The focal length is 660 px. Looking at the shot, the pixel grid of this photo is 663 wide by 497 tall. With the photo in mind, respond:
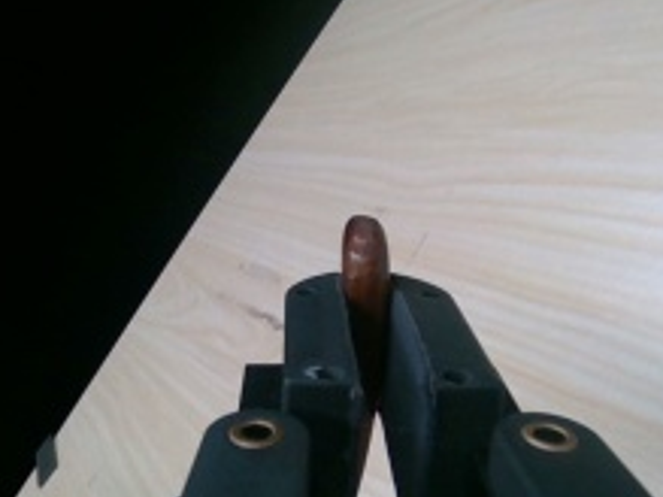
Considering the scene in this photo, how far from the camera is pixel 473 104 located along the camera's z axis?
351 millimetres

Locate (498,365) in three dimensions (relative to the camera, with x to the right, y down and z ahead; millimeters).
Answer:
(61, 43, 246)

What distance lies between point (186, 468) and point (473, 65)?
272 millimetres

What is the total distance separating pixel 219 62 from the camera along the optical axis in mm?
1142

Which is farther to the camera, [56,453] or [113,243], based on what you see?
[113,243]

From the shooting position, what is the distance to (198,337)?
16.68 inches

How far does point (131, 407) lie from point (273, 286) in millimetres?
139

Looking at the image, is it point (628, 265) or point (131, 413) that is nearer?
point (628, 265)

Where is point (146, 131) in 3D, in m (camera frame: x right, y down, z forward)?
(-0.310, -0.194, 1.093)

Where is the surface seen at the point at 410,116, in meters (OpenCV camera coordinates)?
(0.045, -0.076, 0.391)

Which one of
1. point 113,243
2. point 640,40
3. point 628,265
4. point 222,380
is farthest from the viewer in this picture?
point 113,243

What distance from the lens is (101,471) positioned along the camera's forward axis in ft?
1.364

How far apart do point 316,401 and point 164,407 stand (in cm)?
35.4

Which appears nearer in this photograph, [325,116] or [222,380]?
[222,380]

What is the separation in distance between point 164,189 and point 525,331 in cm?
95.4

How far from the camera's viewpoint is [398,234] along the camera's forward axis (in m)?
0.334

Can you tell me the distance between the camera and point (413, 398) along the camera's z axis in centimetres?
8.2

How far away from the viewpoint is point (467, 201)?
31.1 centimetres

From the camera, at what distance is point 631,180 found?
0.252 meters

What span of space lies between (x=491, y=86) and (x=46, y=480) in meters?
0.406

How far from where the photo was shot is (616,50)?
0.980 feet

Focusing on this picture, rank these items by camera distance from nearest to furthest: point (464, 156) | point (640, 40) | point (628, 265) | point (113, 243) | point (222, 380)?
point (628, 265) < point (640, 40) < point (464, 156) < point (222, 380) < point (113, 243)

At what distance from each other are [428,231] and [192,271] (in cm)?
22.7
